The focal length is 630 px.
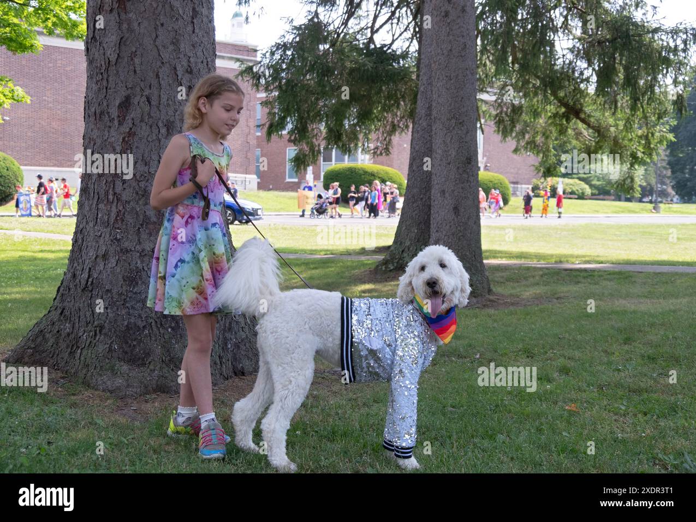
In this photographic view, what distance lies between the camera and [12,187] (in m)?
29.7

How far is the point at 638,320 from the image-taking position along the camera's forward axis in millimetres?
7659

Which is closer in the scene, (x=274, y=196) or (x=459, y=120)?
(x=459, y=120)

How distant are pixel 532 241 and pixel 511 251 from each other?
4.28 meters

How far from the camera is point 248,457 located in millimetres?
3760

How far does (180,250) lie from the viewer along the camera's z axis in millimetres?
3640

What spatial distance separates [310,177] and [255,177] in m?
9.50

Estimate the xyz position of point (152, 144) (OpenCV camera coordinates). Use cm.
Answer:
(-148, -88, 480)

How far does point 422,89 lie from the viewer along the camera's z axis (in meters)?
11.3

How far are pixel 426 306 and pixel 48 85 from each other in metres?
39.1

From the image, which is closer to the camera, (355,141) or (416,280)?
(416,280)

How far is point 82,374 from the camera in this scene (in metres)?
4.83

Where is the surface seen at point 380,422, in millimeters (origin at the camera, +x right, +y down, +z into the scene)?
(232, 1144, 4497)

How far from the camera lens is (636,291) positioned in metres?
10.1

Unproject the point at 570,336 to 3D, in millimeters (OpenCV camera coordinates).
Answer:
(2483, 839, 7094)

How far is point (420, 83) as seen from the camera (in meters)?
11.3

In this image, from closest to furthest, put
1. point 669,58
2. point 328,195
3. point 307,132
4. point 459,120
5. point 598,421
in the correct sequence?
point 598,421, point 459,120, point 669,58, point 307,132, point 328,195

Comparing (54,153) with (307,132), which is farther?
(54,153)

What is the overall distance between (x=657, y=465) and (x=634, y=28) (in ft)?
32.4

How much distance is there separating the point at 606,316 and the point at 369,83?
7112 mm

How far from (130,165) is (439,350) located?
11.7ft

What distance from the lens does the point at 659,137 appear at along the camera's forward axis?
13.2 meters
